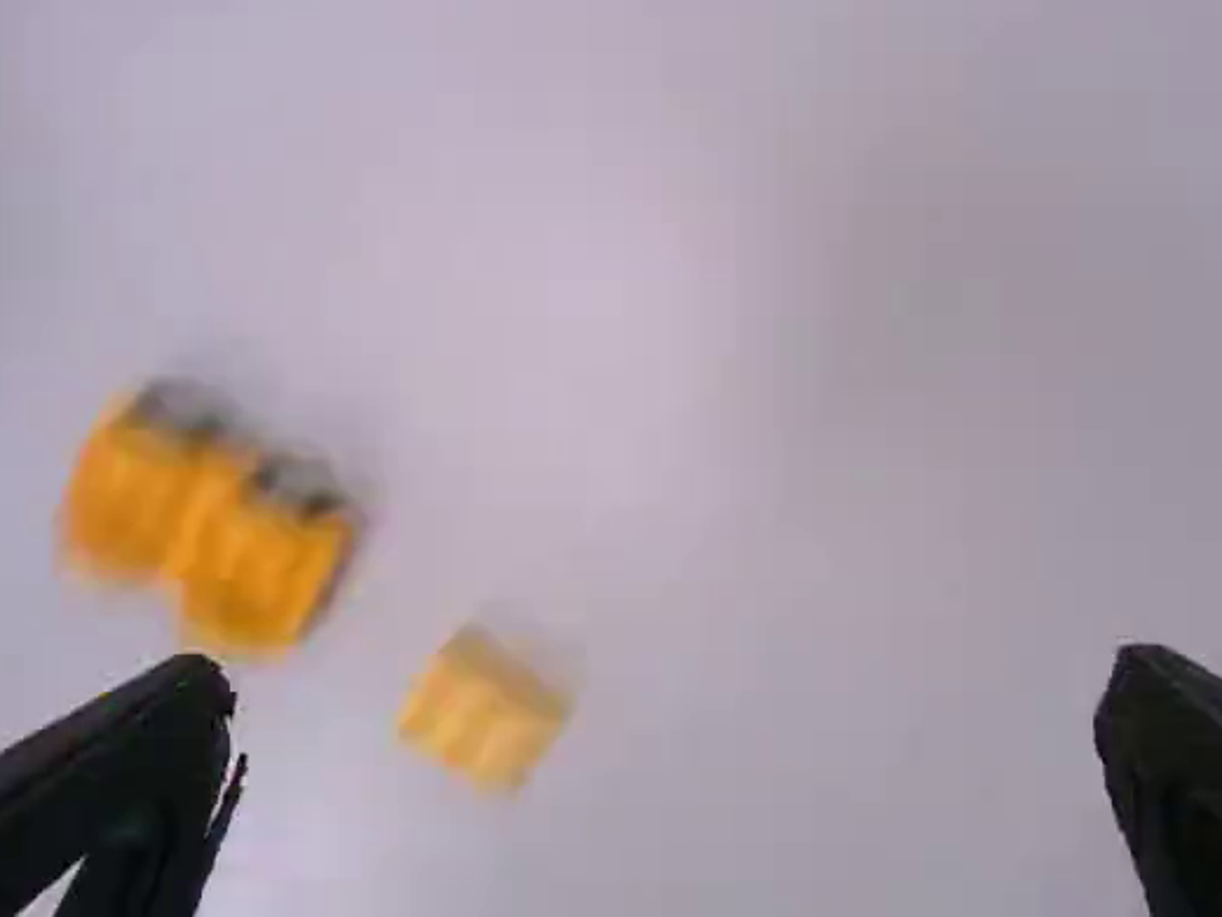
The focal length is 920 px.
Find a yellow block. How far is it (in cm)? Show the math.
Pixel: (481, 716)
Opposite edges: (425, 673), (542, 751)
Apparent size = √((542 − 425)² + (751 − 673)²) = 141 px
True size ≈ 4.9 cm
Depth = focal length × true size ÷ apparent size = 920 × 4.9 ÷ 141 = 32.0 cm
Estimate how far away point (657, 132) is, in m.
0.288
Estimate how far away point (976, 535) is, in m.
0.291
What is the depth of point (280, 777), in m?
0.335
